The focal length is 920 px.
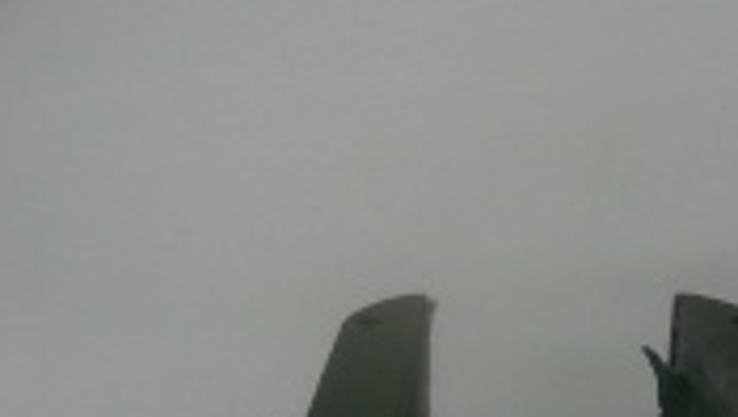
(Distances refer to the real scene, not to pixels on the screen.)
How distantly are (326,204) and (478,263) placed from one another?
46 millimetres

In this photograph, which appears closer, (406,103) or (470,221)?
(470,221)

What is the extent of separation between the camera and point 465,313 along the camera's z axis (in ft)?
0.596

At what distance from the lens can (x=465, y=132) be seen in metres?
0.219

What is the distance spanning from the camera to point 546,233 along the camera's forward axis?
0.617 ft

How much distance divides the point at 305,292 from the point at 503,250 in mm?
45

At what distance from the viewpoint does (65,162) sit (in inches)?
10.90

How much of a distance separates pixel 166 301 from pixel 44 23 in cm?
16.8

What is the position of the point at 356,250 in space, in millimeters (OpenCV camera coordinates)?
(-2, 10, 206)

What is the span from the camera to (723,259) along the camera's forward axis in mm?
167

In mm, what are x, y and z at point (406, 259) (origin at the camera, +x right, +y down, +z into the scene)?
(9, 11, 198)

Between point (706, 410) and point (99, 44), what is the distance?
27.3 cm

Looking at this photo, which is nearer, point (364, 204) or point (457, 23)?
point (364, 204)

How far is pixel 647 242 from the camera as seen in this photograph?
0.578ft

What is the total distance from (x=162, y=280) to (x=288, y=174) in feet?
0.131

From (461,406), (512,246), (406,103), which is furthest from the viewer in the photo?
(406,103)

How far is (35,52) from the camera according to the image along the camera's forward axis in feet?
1.091

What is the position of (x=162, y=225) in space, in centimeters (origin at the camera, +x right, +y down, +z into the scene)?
(-5.1, 0.5, 23.9)

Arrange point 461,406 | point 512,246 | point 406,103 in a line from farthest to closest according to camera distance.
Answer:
point 406,103 → point 512,246 → point 461,406

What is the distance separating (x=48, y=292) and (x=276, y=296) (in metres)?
0.068

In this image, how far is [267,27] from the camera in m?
0.286

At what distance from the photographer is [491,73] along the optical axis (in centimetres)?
23.1
